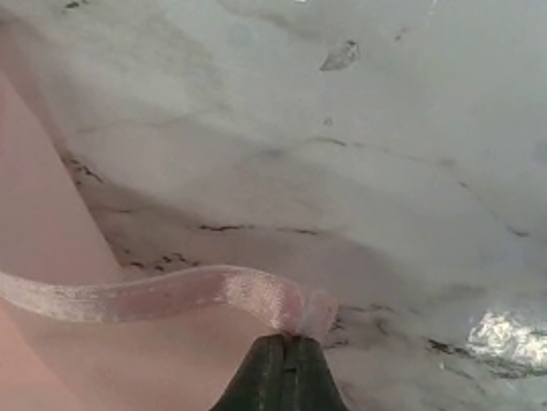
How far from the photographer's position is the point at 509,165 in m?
0.155

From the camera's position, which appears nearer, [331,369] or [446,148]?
[446,148]

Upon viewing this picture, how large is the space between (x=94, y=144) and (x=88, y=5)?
29 millimetres

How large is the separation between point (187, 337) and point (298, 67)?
0.206 ft

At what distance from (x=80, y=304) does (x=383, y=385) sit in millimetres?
68

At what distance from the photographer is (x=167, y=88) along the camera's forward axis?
16.7cm

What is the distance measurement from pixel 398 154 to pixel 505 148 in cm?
2.1

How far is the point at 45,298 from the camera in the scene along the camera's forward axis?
6.46 inches

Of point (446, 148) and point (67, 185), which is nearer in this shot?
point (446, 148)

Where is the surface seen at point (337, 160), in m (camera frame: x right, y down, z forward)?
(0.013, -0.009, 0.163)

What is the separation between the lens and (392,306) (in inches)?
6.68

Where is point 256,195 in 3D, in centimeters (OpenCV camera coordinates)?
(-0.3, -0.2, 16.9)

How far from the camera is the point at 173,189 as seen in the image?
0.173 meters

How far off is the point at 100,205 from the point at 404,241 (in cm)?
6.7

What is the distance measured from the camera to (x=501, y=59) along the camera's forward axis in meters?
0.149

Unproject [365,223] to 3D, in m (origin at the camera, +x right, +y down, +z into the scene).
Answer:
(0.019, 0.004, 0.165)

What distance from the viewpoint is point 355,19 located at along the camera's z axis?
154 millimetres

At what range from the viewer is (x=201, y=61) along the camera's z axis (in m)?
0.163

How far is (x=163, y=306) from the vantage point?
165 mm

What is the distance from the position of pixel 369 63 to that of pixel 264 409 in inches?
3.04

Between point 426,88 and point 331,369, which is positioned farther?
point 331,369
